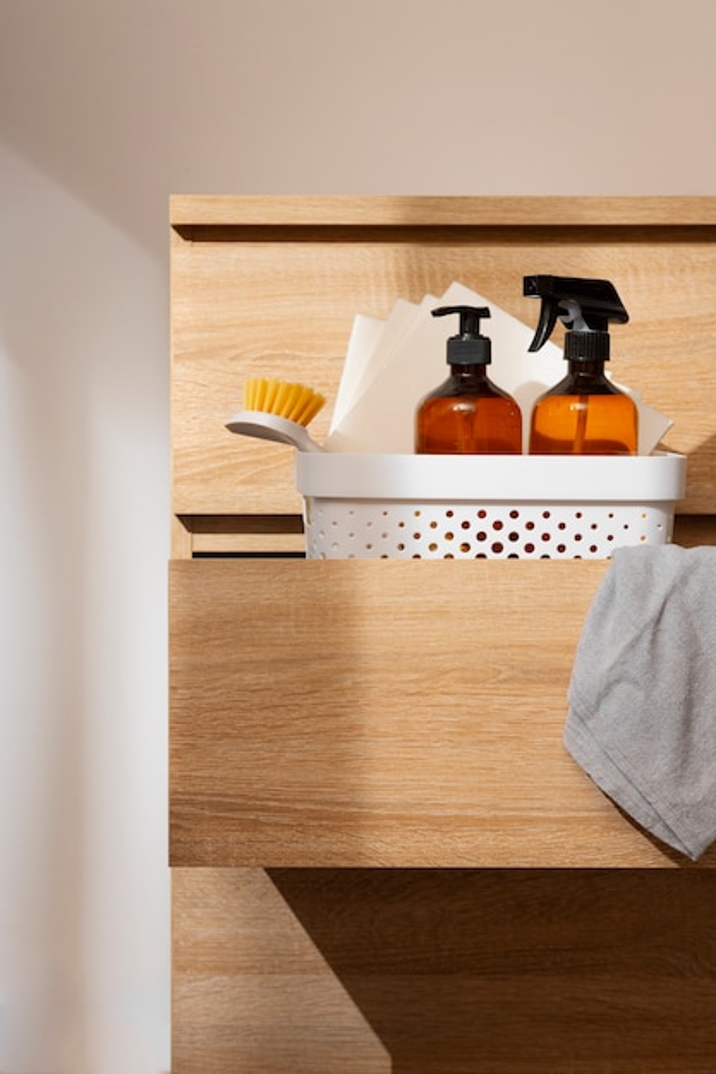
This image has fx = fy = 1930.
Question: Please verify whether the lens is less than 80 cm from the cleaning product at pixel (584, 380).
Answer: No.

